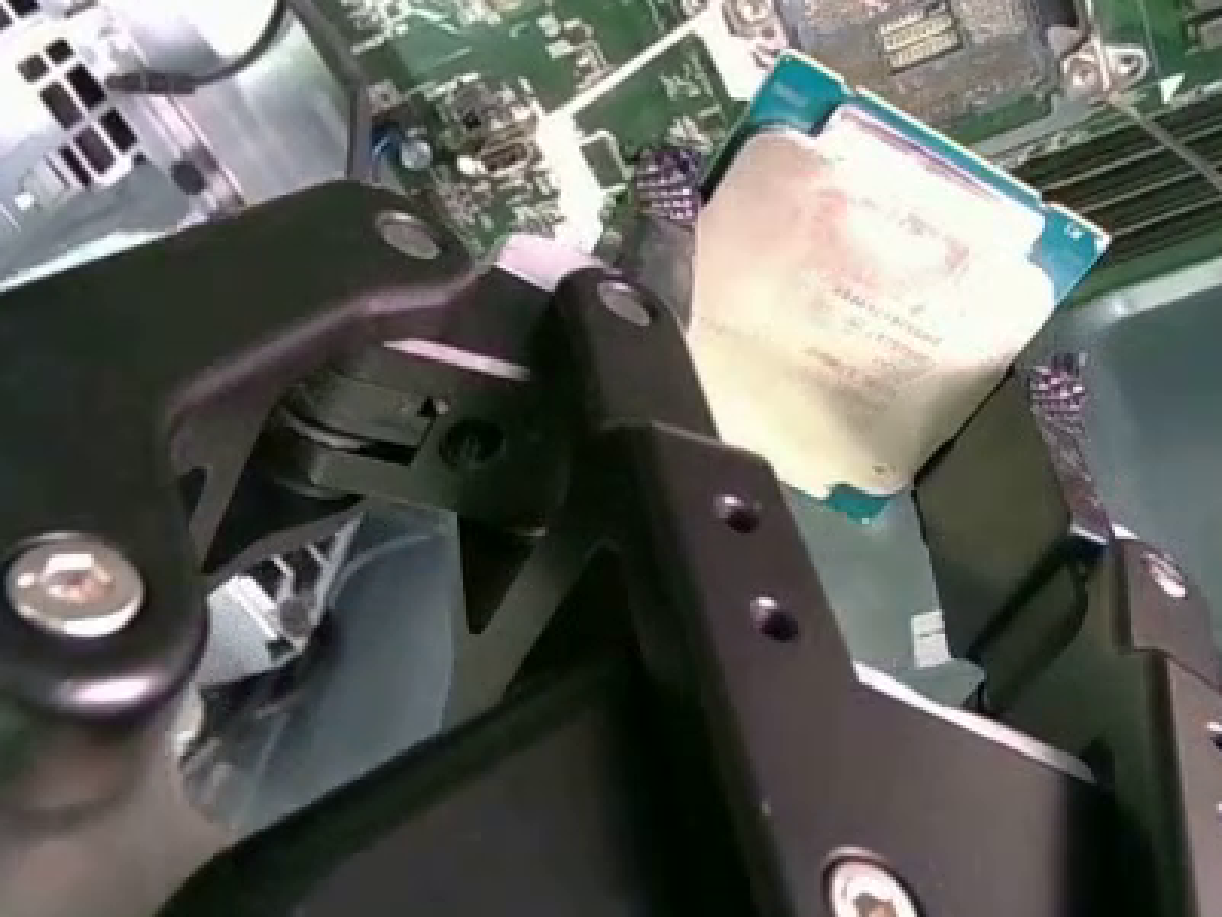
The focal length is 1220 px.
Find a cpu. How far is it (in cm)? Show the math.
Pixel: (870, 309)
Edge pixels: (703, 211), (993, 385)
Span in pixels = √((993 - 703)² + (385 - 211)²) = 338 px
True span ≈ 4.2 cm
Distance = focal length · true span / span in pixels = 1220 · 4.2 / 338 = 15.2 cm
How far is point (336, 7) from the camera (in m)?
0.303
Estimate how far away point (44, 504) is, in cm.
6.4
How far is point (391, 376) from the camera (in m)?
0.099
